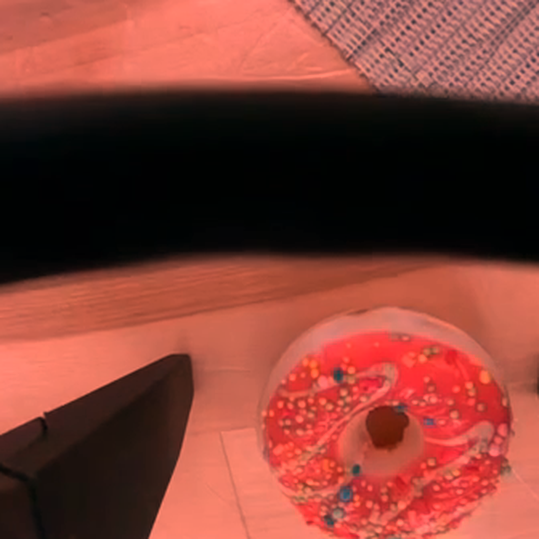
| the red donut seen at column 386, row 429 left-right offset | right by 0.003 meters |
